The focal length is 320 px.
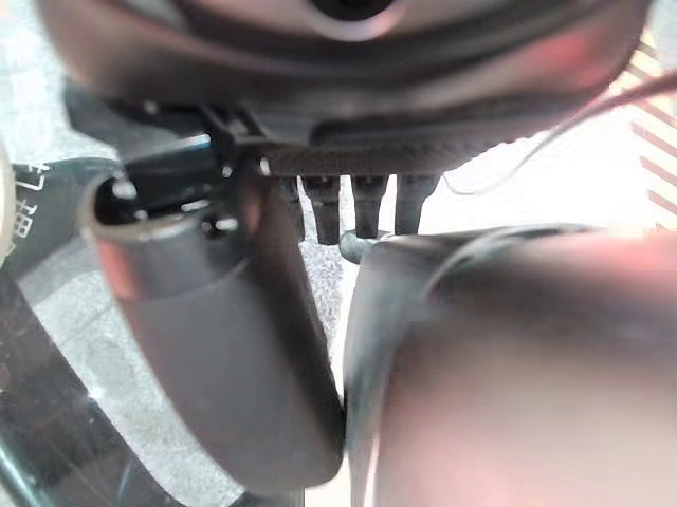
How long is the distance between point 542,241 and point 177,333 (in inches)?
3.52

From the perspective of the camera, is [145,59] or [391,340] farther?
[391,340]

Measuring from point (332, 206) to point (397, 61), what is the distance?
0.100m

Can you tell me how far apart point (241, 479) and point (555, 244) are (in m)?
0.105

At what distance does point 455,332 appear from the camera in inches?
2.72

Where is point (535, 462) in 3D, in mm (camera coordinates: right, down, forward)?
(31, 31, 48)

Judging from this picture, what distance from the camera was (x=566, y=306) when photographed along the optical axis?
0.062m

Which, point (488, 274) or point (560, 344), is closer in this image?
point (560, 344)

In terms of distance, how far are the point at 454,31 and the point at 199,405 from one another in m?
0.090

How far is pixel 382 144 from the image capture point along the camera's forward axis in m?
0.062

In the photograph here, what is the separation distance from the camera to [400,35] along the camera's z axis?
1.69 inches

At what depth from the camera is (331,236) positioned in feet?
0.528

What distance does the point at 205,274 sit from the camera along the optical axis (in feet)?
0.193

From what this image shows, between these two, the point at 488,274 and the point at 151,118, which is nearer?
the point at 151,118

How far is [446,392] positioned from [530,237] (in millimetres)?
50

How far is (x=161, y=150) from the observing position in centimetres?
5.4

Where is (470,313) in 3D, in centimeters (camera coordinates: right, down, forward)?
(3.0, 1.2, 7.1)

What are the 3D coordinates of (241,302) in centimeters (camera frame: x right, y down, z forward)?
(-1.9, 0.8, 6.5)

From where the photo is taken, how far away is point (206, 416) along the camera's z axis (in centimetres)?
8.0

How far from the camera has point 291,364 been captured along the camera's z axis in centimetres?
7.9

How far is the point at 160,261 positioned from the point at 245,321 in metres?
0.020
